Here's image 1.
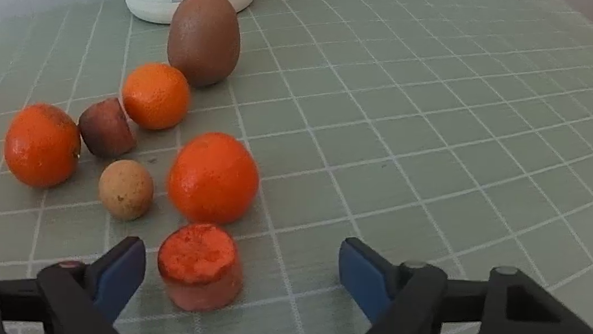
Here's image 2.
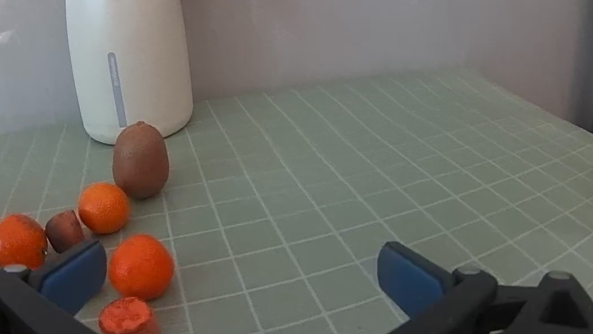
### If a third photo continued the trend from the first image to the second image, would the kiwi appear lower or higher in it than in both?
lower

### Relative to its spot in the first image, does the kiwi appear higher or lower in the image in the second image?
lower

